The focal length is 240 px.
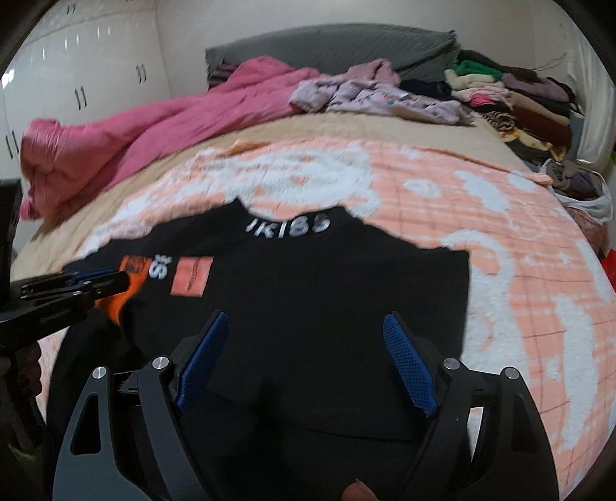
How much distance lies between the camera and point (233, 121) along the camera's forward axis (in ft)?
2.316

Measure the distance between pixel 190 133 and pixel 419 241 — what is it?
813 millimetres

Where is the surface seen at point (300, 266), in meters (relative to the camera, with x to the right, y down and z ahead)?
(-0.006, 0.012, 0.213)

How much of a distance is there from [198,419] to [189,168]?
49.7cm

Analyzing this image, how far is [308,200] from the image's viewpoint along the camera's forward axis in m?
0.314

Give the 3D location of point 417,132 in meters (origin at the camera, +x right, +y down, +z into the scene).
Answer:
(0.313, -0.341, 0.551)

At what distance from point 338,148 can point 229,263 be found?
0.343 metres

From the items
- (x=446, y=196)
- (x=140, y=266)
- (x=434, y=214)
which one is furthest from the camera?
(x=446, y=196)

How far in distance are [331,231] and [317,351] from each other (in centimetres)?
12.6

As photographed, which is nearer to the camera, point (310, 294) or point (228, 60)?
point (310, 294)

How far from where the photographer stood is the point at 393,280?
0.186m

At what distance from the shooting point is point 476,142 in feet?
1.647

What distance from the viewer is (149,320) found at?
0.584 feet

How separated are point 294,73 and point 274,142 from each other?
1017 millimetres

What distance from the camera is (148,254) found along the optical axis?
0.791 feet

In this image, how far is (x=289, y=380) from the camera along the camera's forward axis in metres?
0.141

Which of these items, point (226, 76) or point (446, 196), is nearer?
point (446, 196)

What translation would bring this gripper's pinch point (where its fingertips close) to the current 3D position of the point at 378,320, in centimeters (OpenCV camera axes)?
(5.2, 1.3, 3.6)

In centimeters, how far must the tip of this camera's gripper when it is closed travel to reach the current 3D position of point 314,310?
5.1

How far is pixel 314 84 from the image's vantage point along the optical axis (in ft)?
2.431

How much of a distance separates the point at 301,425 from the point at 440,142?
64.3 centimetres

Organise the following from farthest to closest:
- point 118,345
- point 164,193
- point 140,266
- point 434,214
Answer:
point 164,193
point 434,214
point 140,266
point 118,345

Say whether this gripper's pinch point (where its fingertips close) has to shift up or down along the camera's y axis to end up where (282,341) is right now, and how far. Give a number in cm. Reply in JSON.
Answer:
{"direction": "down", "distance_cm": 2.7}

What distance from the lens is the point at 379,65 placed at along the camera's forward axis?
1.134m

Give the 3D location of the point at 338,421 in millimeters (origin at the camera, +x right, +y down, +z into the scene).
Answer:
(19, 103, 118)

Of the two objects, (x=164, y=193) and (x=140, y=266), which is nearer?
(x=140, y=266)

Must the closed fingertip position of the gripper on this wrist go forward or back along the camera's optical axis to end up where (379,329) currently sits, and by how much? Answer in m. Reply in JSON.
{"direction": "forward", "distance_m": 0.031}
